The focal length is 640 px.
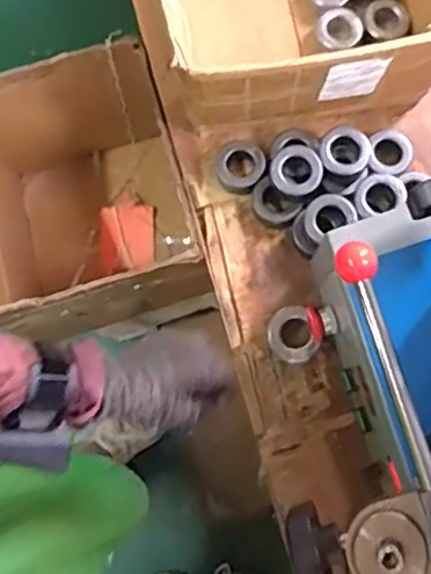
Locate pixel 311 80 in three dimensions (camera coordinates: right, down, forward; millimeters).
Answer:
(104, -227, 677)

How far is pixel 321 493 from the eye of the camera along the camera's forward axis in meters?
0.76

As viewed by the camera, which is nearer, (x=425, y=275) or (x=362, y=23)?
(x=425, y=275)

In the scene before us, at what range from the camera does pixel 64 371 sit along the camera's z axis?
532mm

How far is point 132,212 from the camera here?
111.1cm

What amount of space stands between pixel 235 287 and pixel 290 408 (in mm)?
152

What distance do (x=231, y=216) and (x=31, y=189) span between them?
0.49 meters

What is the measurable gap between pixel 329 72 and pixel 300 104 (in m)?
0.08

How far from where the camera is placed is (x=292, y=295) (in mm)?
781

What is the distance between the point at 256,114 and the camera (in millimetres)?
751

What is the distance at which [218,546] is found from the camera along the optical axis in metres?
1.33

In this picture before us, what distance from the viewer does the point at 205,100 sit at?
27.42 inches

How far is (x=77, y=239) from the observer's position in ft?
3.67

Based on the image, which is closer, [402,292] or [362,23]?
[402,292]

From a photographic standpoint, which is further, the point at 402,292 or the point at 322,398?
the point at 322,398

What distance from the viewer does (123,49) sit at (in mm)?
846

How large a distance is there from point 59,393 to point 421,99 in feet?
1.86

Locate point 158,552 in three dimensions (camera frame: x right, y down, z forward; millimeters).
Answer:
(-97, 481, 1336)

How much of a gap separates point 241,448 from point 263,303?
2.219ft

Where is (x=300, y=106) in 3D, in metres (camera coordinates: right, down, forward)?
(0.101, -0.217, 0.744)

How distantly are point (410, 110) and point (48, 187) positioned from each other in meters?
0.65
